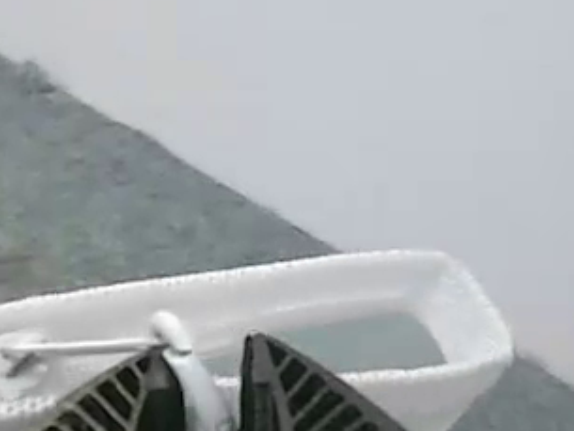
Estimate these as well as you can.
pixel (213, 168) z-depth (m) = 0.58
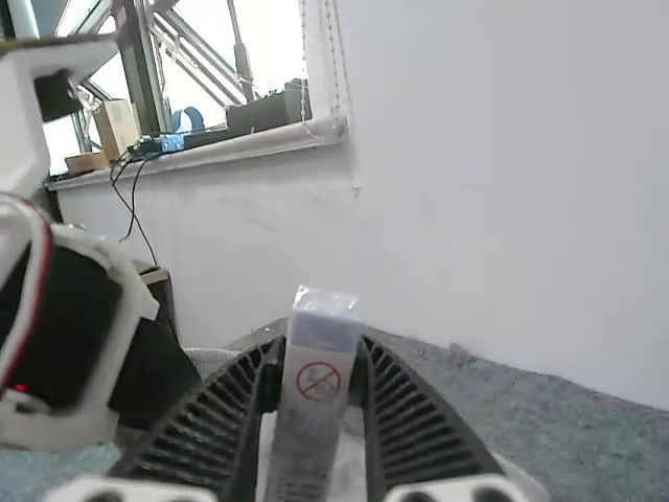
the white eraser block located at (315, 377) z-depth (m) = 0.11
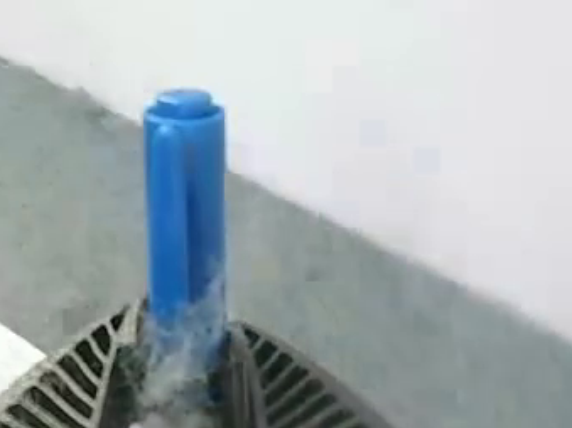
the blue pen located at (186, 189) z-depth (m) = 0.11
